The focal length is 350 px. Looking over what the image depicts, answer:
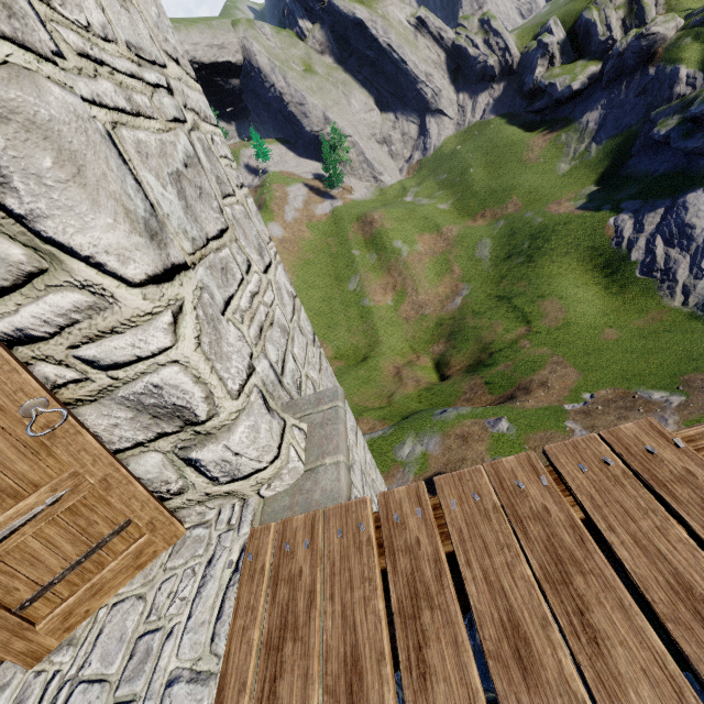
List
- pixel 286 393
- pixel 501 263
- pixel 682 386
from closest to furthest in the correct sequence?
pixel 286 393, pixel 682 386, pixel 501 263

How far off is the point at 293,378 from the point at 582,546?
2.63 meters

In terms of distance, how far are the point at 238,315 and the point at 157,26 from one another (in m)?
2.65

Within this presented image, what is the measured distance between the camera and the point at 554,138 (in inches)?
2158

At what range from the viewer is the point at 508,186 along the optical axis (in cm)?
5388

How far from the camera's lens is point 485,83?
217 ft

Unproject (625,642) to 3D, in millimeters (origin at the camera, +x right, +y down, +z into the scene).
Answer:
(840, 894, 1081)

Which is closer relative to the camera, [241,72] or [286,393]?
[286,393]

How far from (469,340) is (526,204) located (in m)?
24.8

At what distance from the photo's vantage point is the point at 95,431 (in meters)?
1.76

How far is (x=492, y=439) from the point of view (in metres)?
23.9

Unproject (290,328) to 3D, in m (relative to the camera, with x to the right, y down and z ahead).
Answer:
(-0.69, -0.27, 3.99)

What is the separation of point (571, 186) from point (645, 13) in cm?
2759

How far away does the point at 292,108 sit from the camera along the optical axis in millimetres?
68188

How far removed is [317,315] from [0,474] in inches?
1980

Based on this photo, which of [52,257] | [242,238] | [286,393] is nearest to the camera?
[52,257]

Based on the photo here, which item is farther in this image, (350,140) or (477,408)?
(350,140)

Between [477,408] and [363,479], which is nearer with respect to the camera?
[363,479]

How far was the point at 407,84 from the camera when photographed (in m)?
68.3

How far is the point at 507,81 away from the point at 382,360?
60.5 m

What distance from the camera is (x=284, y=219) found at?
6100 cm

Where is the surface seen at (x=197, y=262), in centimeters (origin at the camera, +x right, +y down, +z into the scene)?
(-102, -59, 233)

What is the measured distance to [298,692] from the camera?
4.12ft
